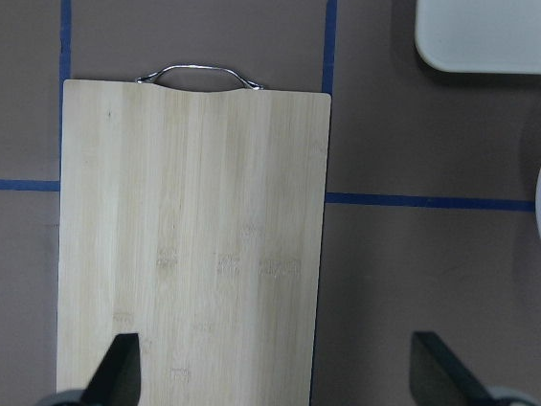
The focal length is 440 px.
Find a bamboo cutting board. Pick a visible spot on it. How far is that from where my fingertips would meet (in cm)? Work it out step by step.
Where the fingertips would meet: at (271, 344), depth ≈ 16.0 cm
Bamboo cutting board: at (192, 191), depth ≈ 40.8 cm
Ahead = object depth - fingertip depth = 40.8 - 16.0 = 24.8 cm
Right of the fingertips ≈ -5.3 cm
Down from the fingertips ≈ -5.3 cm
Straight-line distance = √(ahead² + right² + down²) = √(24.8² + (-5.3)² + (-5.3)²) = 25.9 cm
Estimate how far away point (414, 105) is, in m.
0.41
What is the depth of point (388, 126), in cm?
40.8
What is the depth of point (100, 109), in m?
0.40
